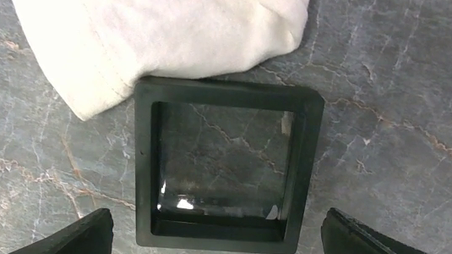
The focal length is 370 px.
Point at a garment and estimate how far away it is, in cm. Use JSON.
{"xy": [121, 24], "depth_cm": 13.2}
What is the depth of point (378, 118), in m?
0.154
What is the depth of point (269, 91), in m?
0.135
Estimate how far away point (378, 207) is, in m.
0.170
